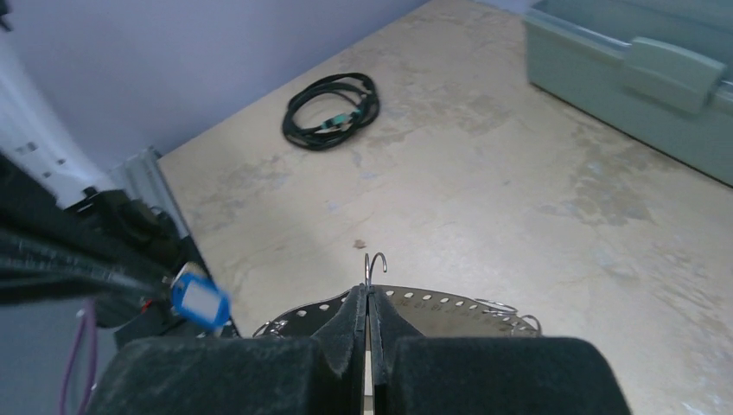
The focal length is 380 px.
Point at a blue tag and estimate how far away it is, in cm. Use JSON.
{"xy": [200, 300], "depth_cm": 20.3}
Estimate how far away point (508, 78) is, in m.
0.608
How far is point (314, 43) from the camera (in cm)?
75.7
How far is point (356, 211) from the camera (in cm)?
50.6
